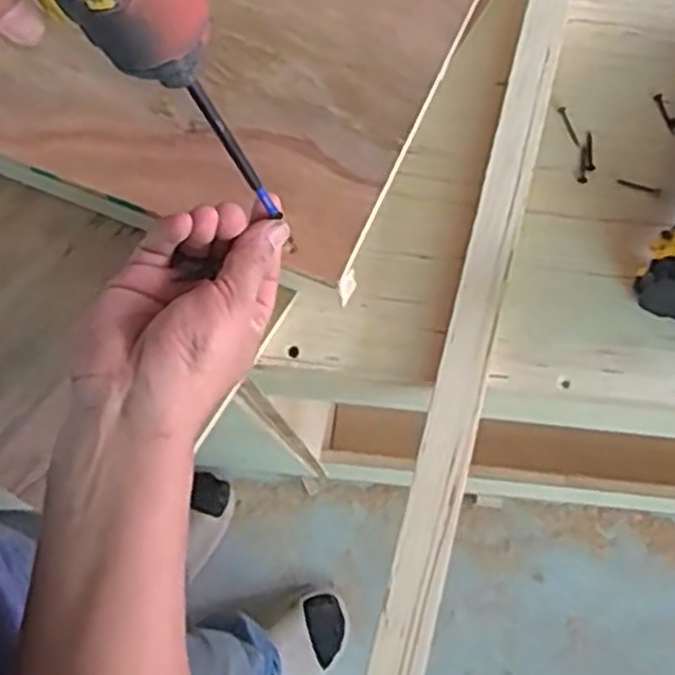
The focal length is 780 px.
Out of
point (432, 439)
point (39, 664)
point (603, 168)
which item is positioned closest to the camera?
point (39, 664)

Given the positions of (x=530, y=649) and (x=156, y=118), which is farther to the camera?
(x=530, y=649)

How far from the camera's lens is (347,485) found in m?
1.352

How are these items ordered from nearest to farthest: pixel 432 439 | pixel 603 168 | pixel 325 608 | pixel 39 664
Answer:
pixel 39 664 → pixel 432 439 → pixel 603 168 → pixel 325 608

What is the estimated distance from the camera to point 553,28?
536 mm

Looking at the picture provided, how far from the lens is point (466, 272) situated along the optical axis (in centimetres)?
49.6

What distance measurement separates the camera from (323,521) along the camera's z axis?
135.4 centimetres

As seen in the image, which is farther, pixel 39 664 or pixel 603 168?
pixel 603 168

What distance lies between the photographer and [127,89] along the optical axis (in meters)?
0.514

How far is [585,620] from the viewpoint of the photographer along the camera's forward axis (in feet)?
4.177

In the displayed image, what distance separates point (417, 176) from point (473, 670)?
3.281 feet

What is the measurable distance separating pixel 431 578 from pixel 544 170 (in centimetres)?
27.8

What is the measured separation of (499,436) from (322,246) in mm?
883

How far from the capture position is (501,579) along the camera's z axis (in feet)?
4.316

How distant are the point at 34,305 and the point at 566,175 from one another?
1.200 feet

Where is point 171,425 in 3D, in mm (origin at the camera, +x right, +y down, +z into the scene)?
(-77, 40, 382)

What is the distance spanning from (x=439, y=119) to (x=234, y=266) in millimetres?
208

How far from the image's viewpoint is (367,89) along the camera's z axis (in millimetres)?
513

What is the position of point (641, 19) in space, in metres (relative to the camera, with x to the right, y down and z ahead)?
(0.232, -0.242, 0.553)

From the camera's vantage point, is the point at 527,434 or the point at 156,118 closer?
the point at 156,118

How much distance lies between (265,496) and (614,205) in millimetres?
973

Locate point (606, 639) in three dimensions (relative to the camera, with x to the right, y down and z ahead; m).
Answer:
(0.430, 0.476, 1.266)

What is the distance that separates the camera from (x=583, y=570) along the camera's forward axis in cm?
128.9
